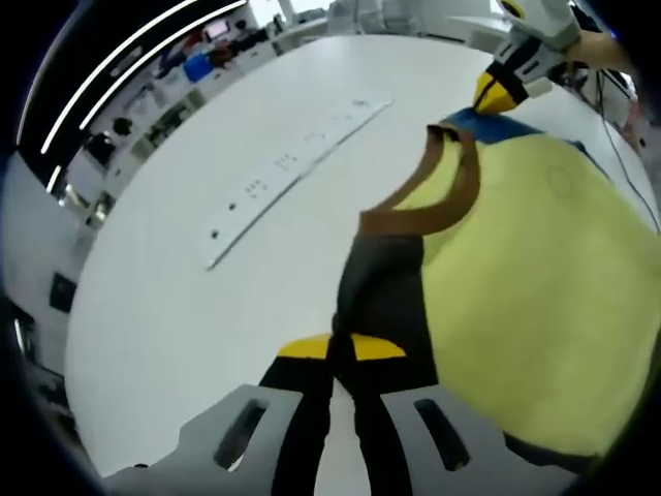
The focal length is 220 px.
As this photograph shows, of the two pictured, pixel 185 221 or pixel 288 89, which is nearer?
pixel 185 221

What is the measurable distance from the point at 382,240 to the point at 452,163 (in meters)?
0.09

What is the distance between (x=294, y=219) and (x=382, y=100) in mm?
196

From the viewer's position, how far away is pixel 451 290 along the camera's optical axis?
11.9cm

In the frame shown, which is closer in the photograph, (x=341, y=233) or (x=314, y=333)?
(x=314, y=333)

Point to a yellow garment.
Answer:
[537, 300]

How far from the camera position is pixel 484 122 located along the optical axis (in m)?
0.17

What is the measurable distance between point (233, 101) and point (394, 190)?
0.47 meters

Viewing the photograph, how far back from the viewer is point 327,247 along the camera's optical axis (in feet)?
0.52

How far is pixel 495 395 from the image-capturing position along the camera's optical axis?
0.08 m

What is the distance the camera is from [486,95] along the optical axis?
0.15 m

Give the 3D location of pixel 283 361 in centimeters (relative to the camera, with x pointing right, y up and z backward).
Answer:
(-2.3, -5.0, -8.1)

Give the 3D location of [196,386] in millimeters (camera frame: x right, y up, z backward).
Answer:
(-121, -123, -126)

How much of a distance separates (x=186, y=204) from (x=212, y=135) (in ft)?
0.56

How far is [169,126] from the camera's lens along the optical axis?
98.98 inches

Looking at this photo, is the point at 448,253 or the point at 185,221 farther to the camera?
the point at 185,221

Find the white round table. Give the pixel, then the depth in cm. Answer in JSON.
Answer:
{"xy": [207, 155], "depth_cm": 28.5}

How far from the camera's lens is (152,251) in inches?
8.64

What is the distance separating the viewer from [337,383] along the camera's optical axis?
11.2 centimetres
